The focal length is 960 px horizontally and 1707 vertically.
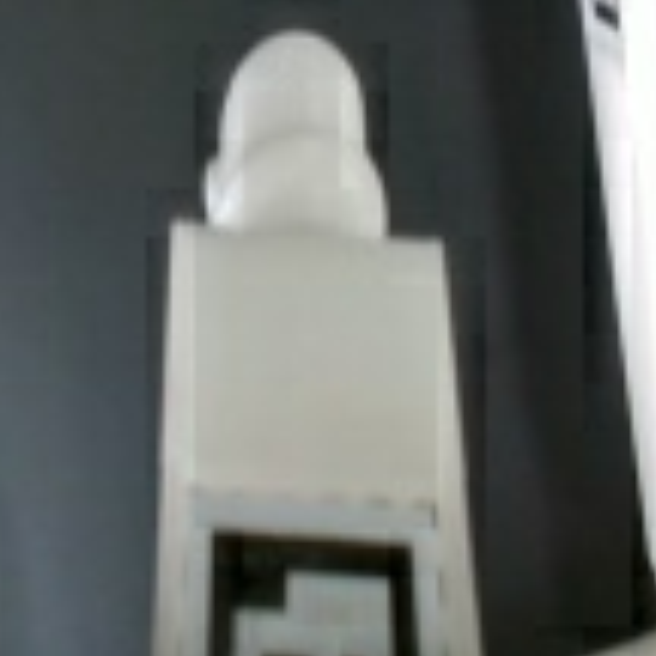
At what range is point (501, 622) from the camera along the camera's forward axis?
0.753ft

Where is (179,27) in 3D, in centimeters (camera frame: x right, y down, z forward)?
(-3.3, -3.8, 21.1)

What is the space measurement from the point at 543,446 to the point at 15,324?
124mm

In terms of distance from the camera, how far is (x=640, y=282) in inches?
7.69

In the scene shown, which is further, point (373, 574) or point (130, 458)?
point (130, 458)

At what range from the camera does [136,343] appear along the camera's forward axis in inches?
8.74

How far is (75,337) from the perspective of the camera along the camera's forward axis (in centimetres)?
22.2

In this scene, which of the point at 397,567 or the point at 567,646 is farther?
the point at 567,646

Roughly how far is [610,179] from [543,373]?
0.095 feet

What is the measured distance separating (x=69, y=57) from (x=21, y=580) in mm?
74

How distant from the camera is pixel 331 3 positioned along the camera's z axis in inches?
8.23

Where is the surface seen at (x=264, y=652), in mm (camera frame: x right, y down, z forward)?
(-5, 15, 76)

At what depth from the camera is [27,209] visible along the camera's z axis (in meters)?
0.22

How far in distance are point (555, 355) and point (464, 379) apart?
0.02m

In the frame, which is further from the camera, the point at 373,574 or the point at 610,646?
the point at 610,646

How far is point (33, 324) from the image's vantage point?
8.74 inches

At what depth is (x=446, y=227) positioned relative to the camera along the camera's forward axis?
216 millimetres

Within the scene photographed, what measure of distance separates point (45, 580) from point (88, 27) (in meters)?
0.08

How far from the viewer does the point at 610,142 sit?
0.20 m

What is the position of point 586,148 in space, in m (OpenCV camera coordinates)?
(0.056, -0.022, 0.213)
